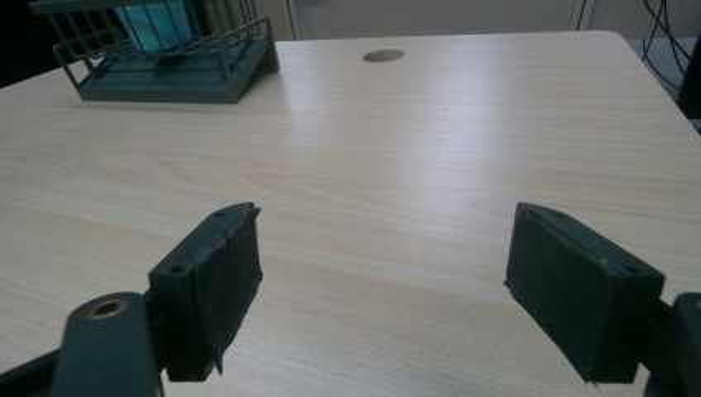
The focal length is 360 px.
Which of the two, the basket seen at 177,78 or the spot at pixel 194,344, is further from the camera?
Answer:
the basket seen at 177,78
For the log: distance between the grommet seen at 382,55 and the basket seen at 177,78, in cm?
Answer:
23.3 centimetres
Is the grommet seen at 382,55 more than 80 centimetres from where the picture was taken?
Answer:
no
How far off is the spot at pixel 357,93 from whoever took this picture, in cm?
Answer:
34.8 centimetres
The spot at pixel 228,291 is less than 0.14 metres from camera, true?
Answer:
yes
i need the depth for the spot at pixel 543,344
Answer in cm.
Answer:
13.7 centimetres
